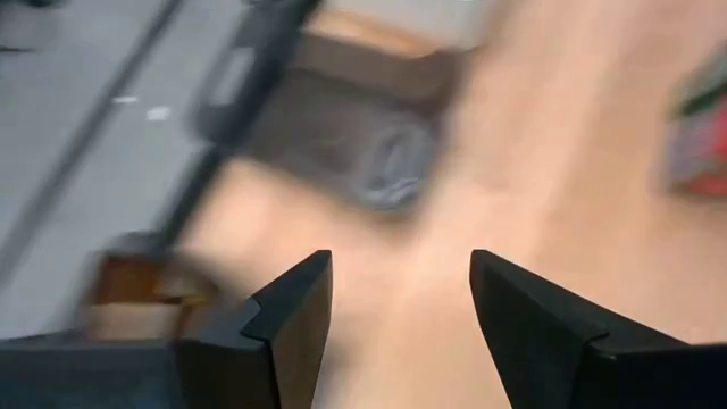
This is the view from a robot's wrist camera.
Operator: Which is farther out, pixel (354, 218) or pixel (561, 365)?
Robot: pixel (354, 218)
Operator: Looking at this photo, what's the depth of pixel (220, 336)? Measure in metres.
Robot: 0.060 meters
Operator: Along the camera's depth axis, how much farther is pixel (397, 47) than pixel (675, 276)? Measure in metres.
Robot: 0.076 meters
Operator: closest to cam between pixel (452, 168) and pixel (532, 284)?
Robot: pixel (532, 284)
Operator: What is the direct line distance between pixel (675, 276) and pixel (452, 168)? Measure in metres.
Robot: 0.203 meters
Operator: how far is pixel (397, 47) from pixel (354, 218) in real life
Measure in metres.
Robot: 0.184 meters
